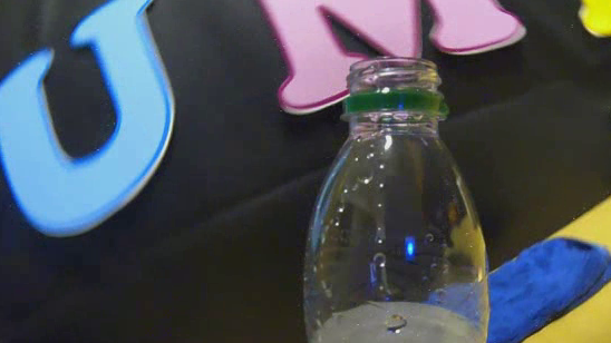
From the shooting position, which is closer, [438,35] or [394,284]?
[394,284]

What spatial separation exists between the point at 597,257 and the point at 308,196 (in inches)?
12.62

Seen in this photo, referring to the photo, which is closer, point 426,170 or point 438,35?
point 426,170

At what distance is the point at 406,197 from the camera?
9.2 cm

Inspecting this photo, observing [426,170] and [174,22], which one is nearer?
[426,170]

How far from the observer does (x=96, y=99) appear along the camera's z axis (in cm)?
39.3

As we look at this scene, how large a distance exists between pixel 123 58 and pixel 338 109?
0.940ft

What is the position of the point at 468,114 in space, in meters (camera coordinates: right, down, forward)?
(0.195, -0.086, 0.402)

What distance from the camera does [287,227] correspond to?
0.401m

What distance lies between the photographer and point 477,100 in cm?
40.1

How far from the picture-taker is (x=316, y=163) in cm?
39.6

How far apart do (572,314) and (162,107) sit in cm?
48.7

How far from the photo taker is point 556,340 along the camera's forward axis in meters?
0.207

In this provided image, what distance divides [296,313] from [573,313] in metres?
0.320

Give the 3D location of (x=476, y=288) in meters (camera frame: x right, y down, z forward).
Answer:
(0.049, 0.038, 0.089)

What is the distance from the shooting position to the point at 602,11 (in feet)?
1.263

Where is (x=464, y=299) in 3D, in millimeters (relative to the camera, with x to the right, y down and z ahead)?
(44, 40, 87)

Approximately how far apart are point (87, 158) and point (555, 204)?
24.17 inches

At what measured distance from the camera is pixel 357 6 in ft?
1.272

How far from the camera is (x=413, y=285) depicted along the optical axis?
0.087 metres

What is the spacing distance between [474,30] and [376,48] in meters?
0.133
